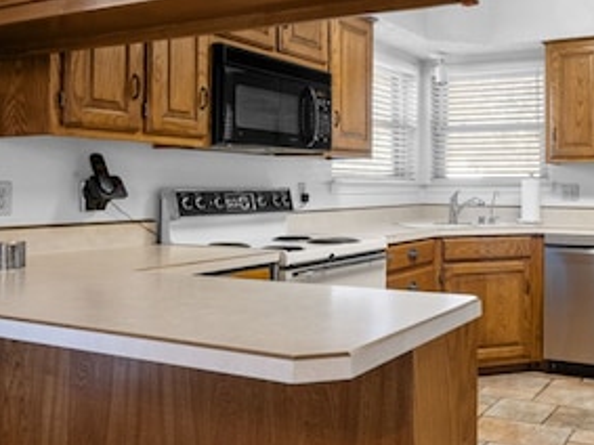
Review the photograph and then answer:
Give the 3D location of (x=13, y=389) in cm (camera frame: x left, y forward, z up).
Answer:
(70, 197, -42)

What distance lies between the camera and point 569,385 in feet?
12.5

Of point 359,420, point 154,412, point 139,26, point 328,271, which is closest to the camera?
point 359,420

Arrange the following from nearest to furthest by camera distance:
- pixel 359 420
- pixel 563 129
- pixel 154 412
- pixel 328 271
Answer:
pixel 359 420 < pixel 154 412 < pixel 328 271 < pixel 563 129

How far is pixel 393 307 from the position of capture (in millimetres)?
1373

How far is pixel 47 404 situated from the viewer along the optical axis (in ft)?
6.23

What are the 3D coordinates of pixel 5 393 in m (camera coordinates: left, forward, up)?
(0.73, 1.98, -0.43)

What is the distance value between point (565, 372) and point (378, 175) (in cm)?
182

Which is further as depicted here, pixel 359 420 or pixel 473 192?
pixel 473 192

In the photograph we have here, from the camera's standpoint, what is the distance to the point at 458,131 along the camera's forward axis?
16.9ft

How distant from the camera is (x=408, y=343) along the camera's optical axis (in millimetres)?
1162

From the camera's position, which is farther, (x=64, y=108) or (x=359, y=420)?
(x=64, y=108)

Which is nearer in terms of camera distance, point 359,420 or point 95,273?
point 359,420

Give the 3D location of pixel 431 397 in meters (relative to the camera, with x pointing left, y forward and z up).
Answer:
(-0.27, 1.35, -0.35)

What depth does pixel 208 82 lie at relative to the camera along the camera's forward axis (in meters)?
3.01

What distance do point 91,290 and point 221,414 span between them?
0.46 m

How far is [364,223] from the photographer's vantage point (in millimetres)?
4521

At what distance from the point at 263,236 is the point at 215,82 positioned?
890mm

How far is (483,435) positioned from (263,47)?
82.2 inches

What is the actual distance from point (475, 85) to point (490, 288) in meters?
1.80

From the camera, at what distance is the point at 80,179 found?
281cm

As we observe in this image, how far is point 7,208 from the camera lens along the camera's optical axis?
8.45 feet

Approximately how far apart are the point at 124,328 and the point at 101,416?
601 mm
